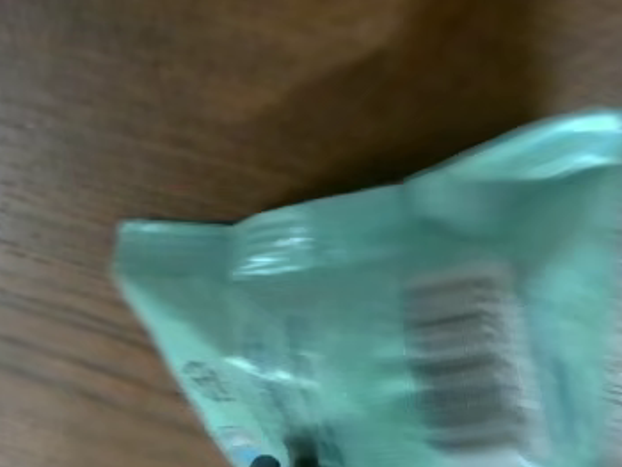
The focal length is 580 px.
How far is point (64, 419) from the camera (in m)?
0.143
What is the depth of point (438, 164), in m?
0.093
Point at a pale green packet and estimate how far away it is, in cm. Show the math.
Position in the image: (379, 322)
Opposite edges: (162, 353), (606, 353)
Apparent span = 606 - 162 = 444 px
True span ≈ 8.6 cm
Depth = focal length · true span / apparent span = 580 · 8.6 / 444 = 11.2 cm
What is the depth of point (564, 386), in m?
0.109
